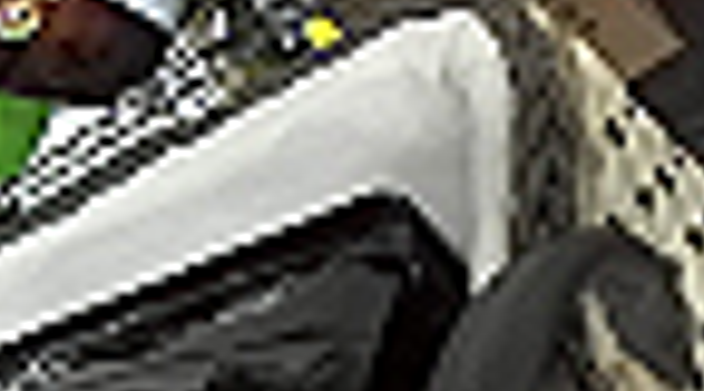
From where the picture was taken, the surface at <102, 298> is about 34.0 cm away.
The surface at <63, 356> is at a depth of 36.5 cm.
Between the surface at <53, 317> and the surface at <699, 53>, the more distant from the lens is the surface at <699, 53>.
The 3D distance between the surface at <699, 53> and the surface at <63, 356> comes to 81.3 cm.
